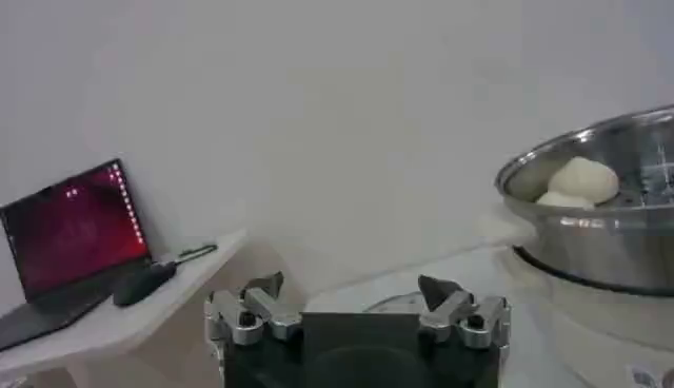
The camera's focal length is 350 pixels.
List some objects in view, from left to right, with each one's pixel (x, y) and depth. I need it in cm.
- black laptop: [71, 240], 82.7 cm
- black computer mouse: [134, 288], 55.7 cm
- white steamed bun: [554, 198], 42.7 cm
- white steamed bun: [594, 181], 40.8 cm
- metal steamer pot: [626, 244], 25.0 cm

